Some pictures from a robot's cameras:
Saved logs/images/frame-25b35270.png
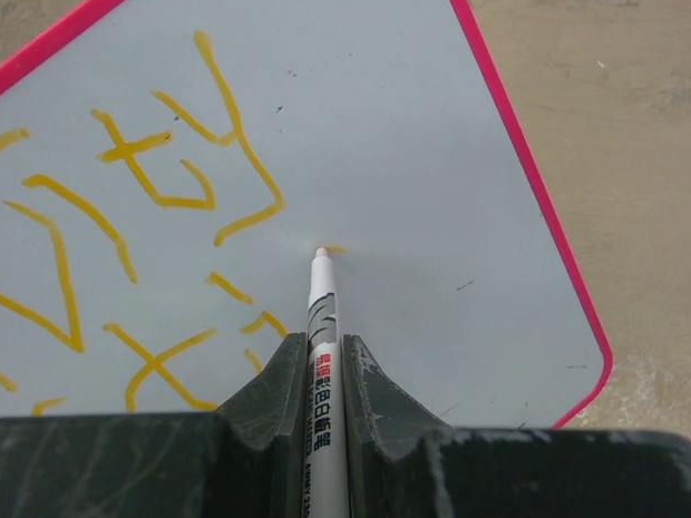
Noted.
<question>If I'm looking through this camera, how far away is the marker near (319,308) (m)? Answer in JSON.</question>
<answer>{"result_m": 0.144}</answer>
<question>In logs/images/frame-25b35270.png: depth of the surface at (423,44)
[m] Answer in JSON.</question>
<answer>{"result_m": 0.161}</answer>
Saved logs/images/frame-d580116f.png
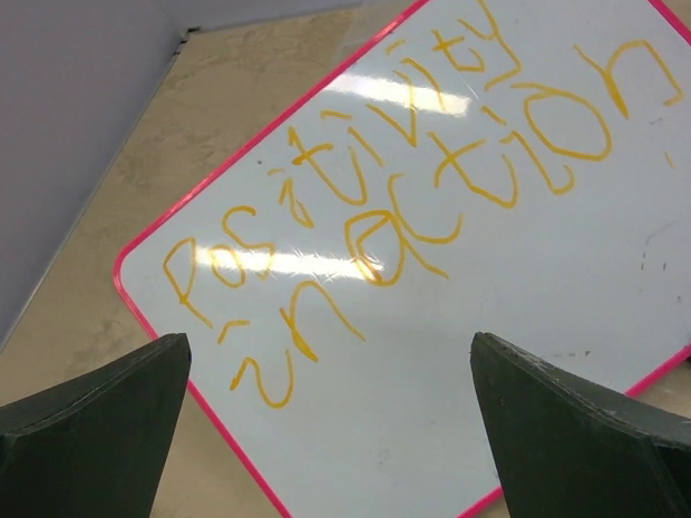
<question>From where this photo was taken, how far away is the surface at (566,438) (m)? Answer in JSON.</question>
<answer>{"result_m": 0.092}</answer>
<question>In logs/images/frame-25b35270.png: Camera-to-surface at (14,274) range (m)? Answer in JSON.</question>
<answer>{"result_m": 0.143}</answer>
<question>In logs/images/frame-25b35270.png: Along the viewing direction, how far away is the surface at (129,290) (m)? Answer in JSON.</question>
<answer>{"result_m": 0.157}</answer>
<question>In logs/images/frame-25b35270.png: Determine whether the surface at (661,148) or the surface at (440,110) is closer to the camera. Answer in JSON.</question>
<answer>{"result": "surface at (440,110)"}</answer>
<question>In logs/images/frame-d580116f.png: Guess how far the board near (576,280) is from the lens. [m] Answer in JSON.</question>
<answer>{"result_m": 0.322}</answer>
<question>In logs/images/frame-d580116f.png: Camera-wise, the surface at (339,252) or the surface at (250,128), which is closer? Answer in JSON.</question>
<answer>{"result": "surface at (339,252)"}</answer>
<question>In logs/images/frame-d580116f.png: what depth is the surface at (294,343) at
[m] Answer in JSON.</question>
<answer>{"result_m": 0.338}</answer>
